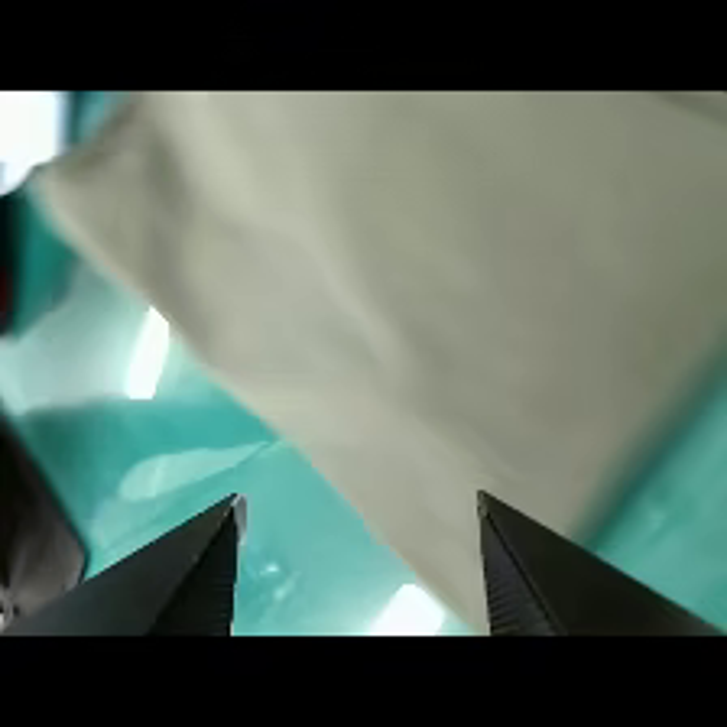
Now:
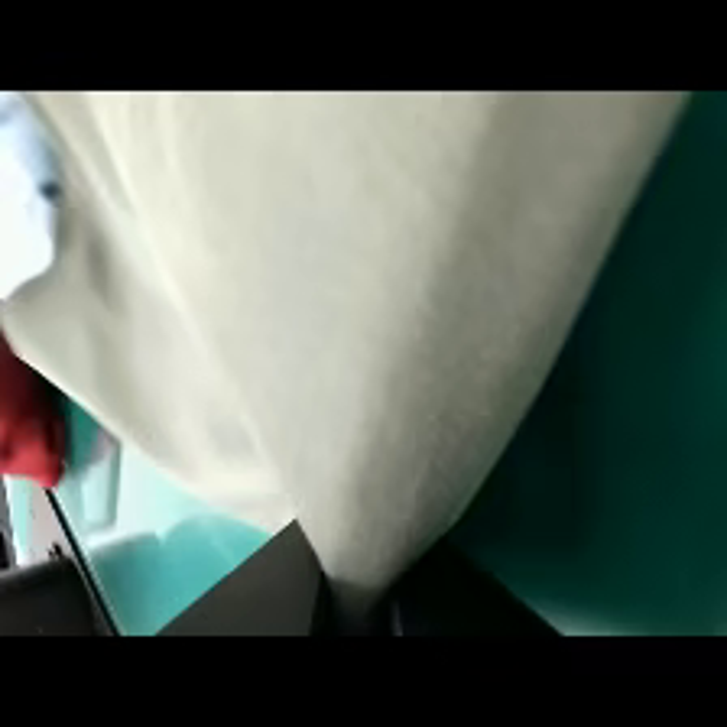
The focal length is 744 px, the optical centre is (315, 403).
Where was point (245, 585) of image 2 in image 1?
on the gripper
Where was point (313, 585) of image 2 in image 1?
on the gripper
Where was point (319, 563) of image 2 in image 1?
on the gripper
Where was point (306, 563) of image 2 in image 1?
on the gripper
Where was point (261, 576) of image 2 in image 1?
on the gripper
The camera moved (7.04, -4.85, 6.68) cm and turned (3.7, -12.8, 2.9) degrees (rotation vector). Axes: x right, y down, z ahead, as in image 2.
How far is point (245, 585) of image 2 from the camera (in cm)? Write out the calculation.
In image 1: it moves with the camera, so can't triangulate
Depth ≈ 11.8 cm
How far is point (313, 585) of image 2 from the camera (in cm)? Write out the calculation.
In image 1: it moves with the camera, so can't triangulate
Depth ≈ 12.2 cm
